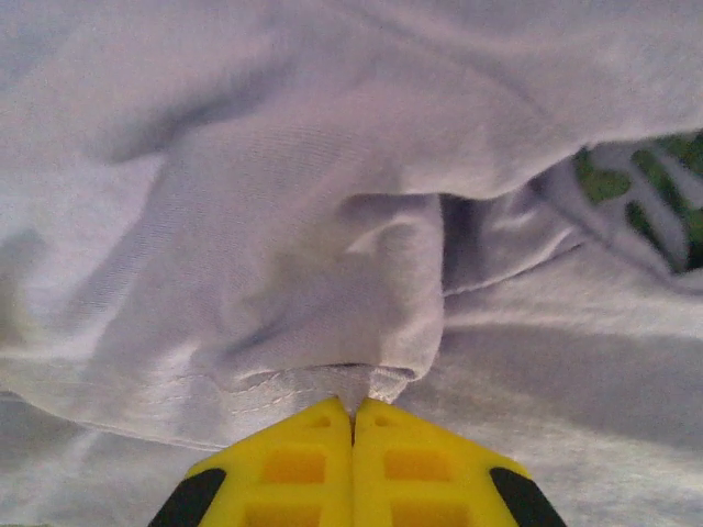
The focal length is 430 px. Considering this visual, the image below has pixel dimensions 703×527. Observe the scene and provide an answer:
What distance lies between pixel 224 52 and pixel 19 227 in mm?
75

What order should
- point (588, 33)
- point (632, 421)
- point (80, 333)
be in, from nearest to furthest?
point (588, 33) < point (632, 421) < point (80, 333)

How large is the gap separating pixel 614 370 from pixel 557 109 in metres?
0.055

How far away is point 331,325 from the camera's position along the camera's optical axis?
3.87 inches

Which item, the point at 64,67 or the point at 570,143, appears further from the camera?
the point at 64,67

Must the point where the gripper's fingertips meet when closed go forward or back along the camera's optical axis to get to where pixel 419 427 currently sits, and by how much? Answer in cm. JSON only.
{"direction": "back", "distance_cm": 1.7}

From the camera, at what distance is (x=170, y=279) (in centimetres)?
10.8

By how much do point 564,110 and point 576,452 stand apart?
0.075 meters

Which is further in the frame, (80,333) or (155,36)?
(80,333)

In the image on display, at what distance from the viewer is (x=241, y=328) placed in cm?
10.7

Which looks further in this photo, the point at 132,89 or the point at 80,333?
the point at 80,333

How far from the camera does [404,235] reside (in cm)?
8.9

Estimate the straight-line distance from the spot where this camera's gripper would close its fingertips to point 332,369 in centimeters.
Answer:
1.4

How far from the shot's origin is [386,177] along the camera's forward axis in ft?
0.275

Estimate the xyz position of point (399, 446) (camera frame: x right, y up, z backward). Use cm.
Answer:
(0.7, -3.1, -7.0)

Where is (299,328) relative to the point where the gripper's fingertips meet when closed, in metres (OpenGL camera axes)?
(-0.014, 0.019, -0.008)

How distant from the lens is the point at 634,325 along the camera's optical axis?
0.278 feet

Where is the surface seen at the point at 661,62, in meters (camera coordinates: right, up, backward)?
(0.050, 0.033, -0.070)

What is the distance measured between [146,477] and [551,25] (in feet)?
0.568

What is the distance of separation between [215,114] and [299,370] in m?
0.062

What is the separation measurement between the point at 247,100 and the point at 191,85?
0.013 m

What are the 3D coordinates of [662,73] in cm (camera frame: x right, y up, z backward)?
(5.1, 3.1, -7.1)

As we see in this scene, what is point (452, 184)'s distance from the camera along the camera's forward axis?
3.25 inches

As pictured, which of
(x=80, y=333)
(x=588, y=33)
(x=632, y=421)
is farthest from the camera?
(x=80, y=333)

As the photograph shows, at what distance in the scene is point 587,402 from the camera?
9.3 cm

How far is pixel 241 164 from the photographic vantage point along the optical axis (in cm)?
9.3

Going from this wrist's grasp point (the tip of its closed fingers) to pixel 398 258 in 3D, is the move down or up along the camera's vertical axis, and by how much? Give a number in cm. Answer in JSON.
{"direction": "up", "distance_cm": 3.5}
